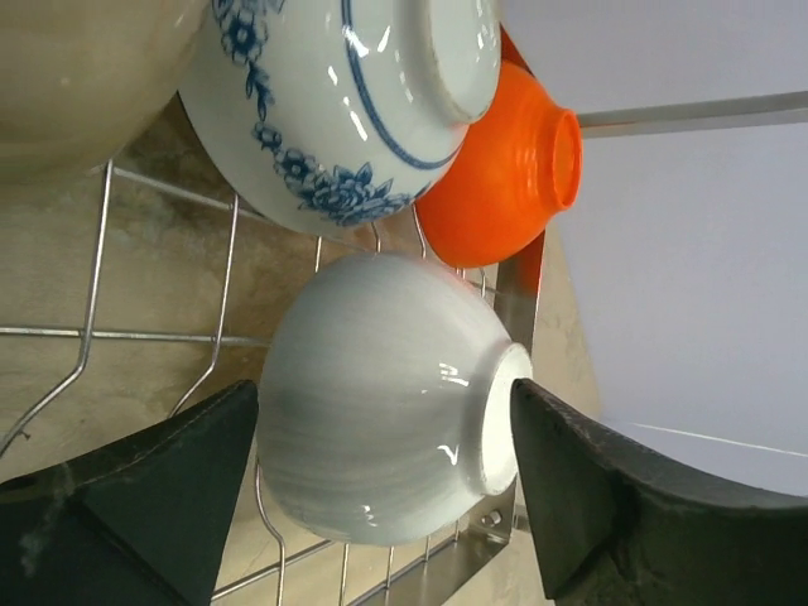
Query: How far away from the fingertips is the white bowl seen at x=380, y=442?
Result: The gap from the gripper tips to the white bowl seen at x=380, y=442 is around 16mm.
